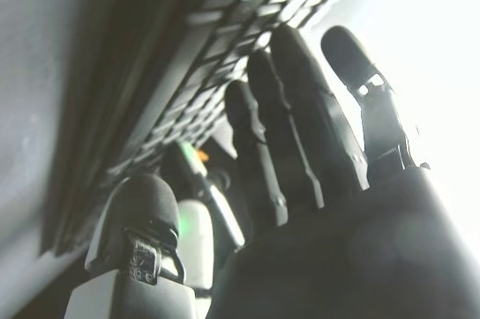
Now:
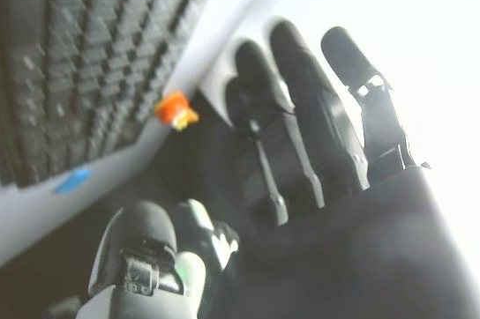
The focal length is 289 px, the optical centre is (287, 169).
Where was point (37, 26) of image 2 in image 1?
[139, 147]
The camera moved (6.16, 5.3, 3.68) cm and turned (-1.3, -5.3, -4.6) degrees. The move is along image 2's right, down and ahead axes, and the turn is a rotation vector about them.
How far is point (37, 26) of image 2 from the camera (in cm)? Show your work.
Match in image 1: (139, 147)
Lens distortion: small
Corrected for the turn = (139, 147) rotated by (1.3, 5.3, 4.6) degrees = (173, 131)
Parallax in x = 173 - 37 = 136 px
Pixels from centre = 173 - 287 = -114 px
Depth = (focal length * move right - pixels from centre * move ahead) / parallax = (289 * 6.16 - (-114) * 3.68) / 136 = (1780.24 - (-419.52)) / 136 = 2199.76 / 136 = 16.2 cm
